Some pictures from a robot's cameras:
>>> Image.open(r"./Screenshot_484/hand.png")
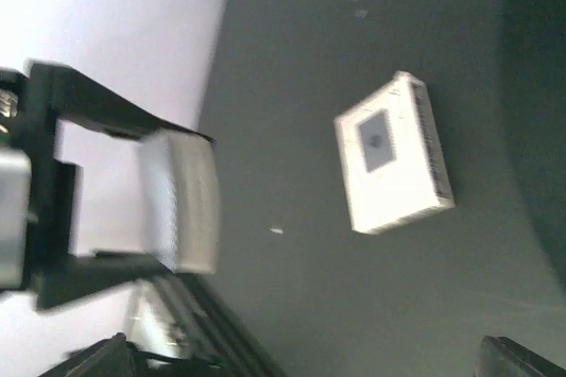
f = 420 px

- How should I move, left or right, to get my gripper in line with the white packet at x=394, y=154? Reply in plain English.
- Right, judging by the image.
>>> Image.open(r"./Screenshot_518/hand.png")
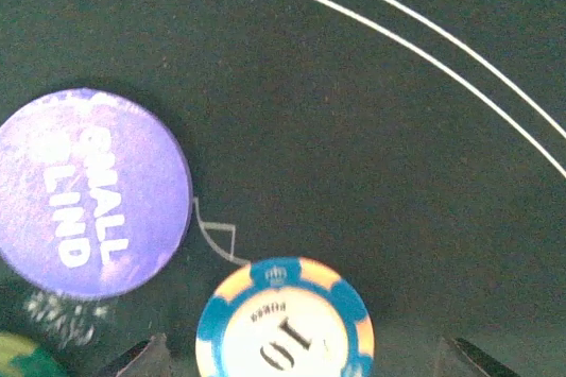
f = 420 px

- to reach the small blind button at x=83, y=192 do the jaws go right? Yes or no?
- No.
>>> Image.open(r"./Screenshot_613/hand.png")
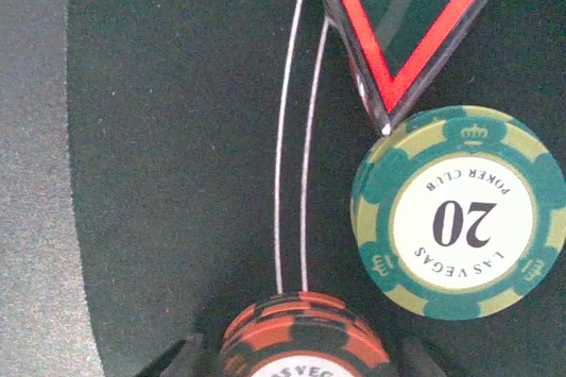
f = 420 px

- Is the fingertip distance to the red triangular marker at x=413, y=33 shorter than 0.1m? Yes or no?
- Yes.
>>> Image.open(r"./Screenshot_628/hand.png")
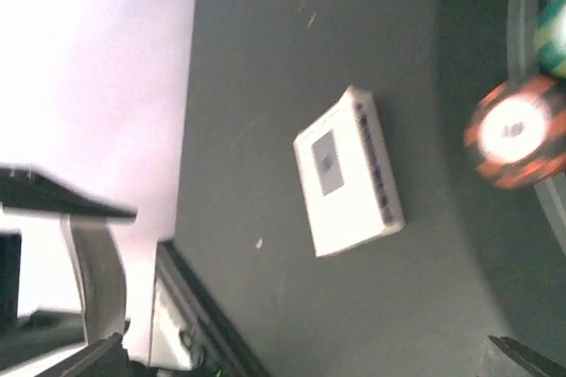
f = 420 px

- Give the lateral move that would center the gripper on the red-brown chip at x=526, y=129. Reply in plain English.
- 0.090m to the right to line up with the red-brown chip at x=526, y=129.
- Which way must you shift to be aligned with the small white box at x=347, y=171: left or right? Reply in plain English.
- Confirmed: right.
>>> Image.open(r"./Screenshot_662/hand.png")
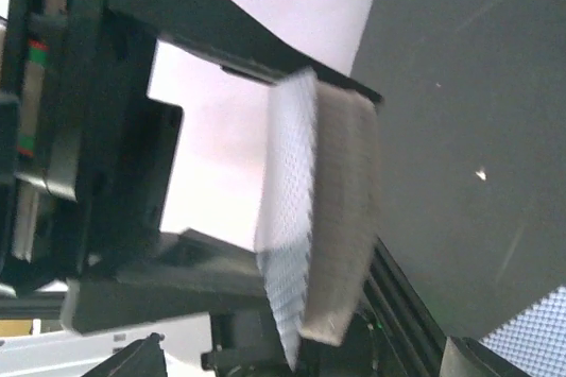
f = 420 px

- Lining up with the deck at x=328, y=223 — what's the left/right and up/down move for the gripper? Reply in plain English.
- 0.005m to the right and 0.029m up, roughly.
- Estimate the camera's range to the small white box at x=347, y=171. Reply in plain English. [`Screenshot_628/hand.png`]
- The depth is 0.261m.
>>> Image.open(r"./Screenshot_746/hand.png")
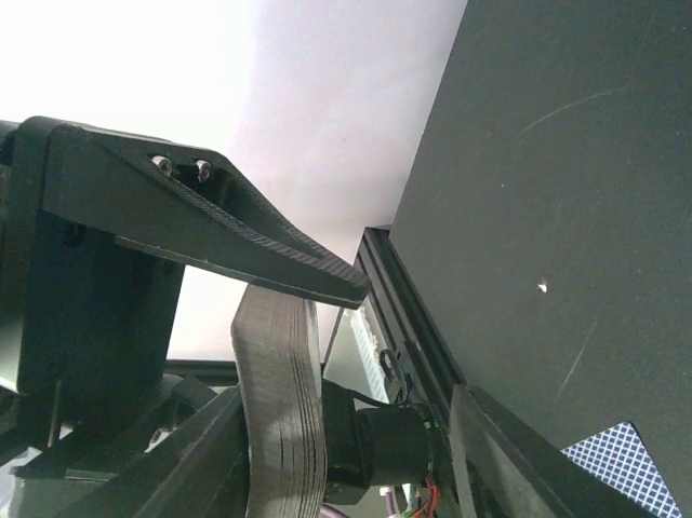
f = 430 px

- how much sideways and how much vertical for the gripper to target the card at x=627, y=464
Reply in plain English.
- 0.137m to the right and 0.109m down, roughly.
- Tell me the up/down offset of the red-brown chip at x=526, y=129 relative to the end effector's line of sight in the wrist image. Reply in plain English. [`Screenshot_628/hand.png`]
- 0.030m up.
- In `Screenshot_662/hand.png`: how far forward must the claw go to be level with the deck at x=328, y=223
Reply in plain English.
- 0.013m more.
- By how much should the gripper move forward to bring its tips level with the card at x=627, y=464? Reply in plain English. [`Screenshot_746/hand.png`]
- About 0.072m, forward only.
